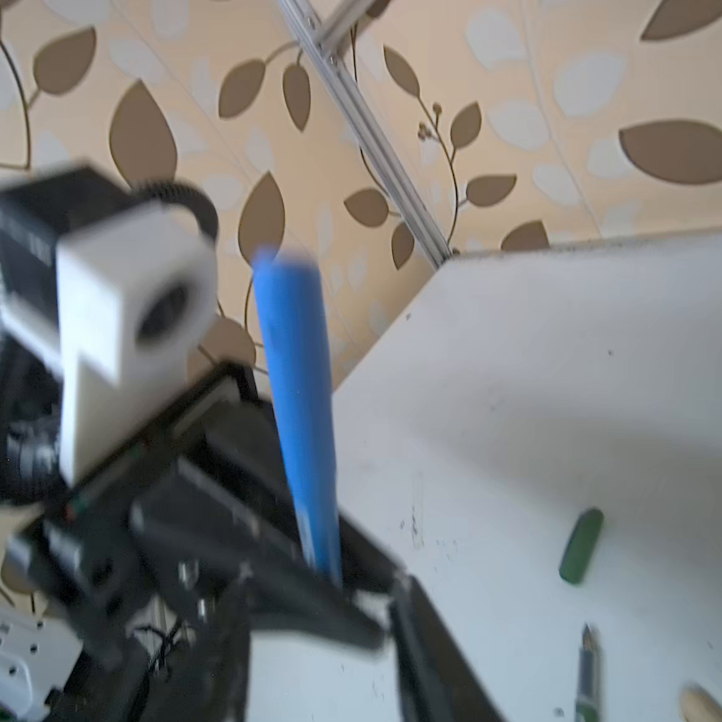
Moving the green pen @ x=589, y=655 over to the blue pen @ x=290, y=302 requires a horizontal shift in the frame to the left.
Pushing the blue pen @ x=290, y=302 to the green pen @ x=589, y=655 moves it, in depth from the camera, farther
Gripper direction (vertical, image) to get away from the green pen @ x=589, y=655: up.
